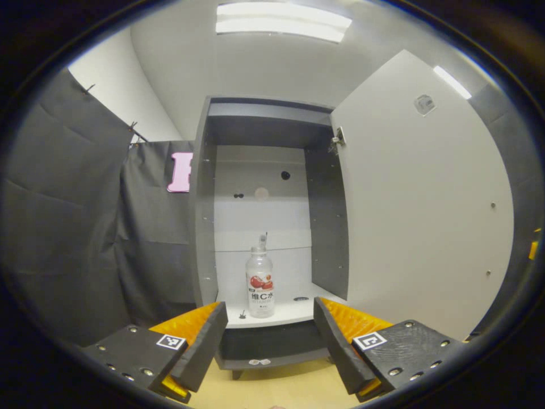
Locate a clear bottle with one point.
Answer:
(261, 282)

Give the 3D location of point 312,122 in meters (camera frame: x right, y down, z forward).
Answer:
(0.120, -0.279, 0.483)

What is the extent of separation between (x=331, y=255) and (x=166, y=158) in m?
1.278

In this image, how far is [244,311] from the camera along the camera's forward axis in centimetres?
40.2

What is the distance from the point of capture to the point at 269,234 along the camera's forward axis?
0.658m

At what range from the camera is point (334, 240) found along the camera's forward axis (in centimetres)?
50.3

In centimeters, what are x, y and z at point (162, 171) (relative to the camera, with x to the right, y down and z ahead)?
(-77.1, -26.7, 109.0)

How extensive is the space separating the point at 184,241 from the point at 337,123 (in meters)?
1.010

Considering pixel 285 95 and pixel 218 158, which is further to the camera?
pixel 285 95

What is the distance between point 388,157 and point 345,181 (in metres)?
0.153

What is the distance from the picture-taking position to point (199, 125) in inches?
15.19

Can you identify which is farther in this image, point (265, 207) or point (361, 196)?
point (265, 207)

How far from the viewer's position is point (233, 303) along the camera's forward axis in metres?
0.463

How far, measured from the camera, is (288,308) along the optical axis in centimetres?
41.8

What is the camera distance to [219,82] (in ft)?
6.217

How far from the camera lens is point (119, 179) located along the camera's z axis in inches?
34.99

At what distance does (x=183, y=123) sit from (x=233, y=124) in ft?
9.992

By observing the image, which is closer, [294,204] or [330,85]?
[294,204]

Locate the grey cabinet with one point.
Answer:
(203, 226)
